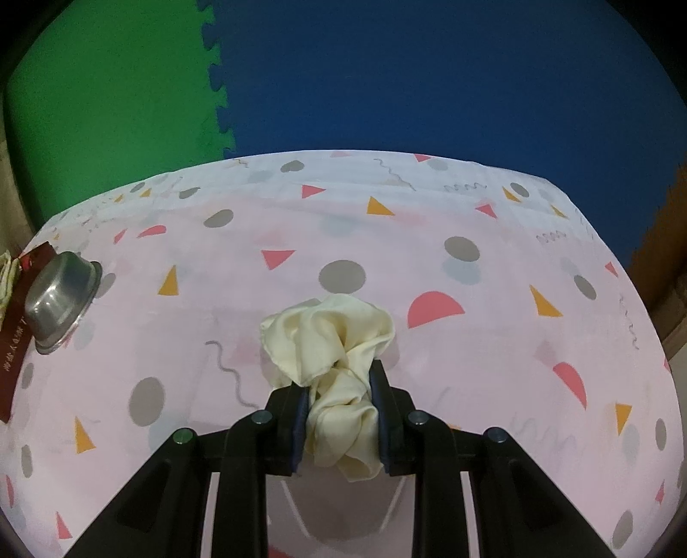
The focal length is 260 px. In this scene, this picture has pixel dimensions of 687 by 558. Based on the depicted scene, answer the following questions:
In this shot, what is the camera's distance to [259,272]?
0.601ft

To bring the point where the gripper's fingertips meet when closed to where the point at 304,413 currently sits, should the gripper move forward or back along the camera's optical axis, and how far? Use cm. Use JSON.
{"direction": "back", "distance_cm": 4.1}

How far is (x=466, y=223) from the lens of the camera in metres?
0.221

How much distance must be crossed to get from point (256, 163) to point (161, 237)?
0.559ft

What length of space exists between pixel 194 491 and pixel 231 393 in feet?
0.258

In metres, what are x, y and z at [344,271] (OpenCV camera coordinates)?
(0.004, -0.016, 0.181)

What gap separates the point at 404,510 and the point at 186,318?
171mm

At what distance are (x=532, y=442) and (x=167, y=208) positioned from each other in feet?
1.314

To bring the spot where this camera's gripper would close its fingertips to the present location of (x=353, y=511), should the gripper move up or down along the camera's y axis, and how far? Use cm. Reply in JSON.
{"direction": "down", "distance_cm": 5.9}

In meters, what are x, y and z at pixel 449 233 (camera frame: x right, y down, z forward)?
(0.096, -0.053, 0.210)

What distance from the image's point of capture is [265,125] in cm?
31.8

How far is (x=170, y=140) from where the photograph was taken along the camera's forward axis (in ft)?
1.050

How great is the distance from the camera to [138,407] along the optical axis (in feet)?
0.372

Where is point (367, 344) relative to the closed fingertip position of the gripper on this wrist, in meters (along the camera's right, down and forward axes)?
(0.011, -0.016, -0.021)

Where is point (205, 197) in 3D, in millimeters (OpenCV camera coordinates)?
(-157, -115, 266)

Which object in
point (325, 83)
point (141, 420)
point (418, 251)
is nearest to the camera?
point (141, 420)

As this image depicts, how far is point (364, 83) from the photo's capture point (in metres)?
0.265

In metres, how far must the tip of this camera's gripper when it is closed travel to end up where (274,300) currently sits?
0.065

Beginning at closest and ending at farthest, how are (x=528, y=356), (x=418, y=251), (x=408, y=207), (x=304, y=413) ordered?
1. (x=304, y=413)
2. (x=528, y=356)
3. (x=418, y=251)
4. (x=408, y=207)

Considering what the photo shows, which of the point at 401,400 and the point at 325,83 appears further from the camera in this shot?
the point at 325,83

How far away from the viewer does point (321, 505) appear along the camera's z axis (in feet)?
0.292

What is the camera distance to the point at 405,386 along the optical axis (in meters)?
0.127

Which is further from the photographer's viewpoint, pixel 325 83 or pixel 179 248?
pixel 325 83

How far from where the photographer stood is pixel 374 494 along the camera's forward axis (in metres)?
0.093

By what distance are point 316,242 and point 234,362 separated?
0.111m

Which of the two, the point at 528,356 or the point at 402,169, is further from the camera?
the point at 402,169
